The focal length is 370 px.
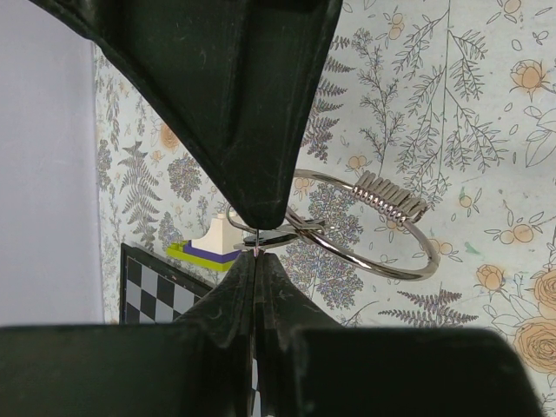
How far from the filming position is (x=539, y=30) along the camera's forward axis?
242 millimetres

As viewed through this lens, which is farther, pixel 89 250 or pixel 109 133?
pixel 89 250

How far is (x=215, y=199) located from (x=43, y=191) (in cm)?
31.0

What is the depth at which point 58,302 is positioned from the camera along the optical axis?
1.959 ft

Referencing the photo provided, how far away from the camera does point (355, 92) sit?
318 mm

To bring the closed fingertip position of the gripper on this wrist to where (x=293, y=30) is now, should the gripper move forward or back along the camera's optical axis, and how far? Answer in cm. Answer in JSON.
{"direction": "back", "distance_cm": 4.7}

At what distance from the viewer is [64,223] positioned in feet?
1.926

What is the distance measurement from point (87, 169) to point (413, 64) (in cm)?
52.1

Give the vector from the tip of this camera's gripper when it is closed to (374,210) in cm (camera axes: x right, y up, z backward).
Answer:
(8.9, 1.8, -17.2)

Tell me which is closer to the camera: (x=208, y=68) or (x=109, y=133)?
(x=208, y=68)

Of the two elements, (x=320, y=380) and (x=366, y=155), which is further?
(x=366, y=155)

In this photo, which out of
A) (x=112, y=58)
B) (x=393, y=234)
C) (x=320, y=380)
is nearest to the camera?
(x=320, y=380)

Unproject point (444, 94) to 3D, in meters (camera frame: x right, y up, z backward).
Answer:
(0.122, 0.084, -0.278)

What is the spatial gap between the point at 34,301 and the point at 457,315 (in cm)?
59.2

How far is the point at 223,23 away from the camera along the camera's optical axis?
10.0 centimetres

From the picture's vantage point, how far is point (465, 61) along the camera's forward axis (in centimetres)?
26.8

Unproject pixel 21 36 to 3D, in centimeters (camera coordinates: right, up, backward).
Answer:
(-35.4, 23.8, -50.1)

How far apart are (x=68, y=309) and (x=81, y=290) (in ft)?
0.119

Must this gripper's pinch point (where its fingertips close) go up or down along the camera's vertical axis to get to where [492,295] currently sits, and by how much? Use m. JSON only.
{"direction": "down", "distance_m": 0.044}

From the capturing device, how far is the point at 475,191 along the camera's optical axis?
0.899 ft

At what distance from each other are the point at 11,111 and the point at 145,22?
53.4cm

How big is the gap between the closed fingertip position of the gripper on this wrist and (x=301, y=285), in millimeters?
234

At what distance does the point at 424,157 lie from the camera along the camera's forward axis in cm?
29.2

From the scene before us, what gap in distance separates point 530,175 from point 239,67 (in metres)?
0.234

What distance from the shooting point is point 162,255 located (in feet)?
1.654

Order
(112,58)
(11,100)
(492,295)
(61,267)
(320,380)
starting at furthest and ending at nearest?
(61,267), (11,100), (492,295), (112,58), (320,380)

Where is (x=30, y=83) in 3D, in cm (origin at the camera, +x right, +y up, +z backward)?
(-35.3, 17.8, -51.9)
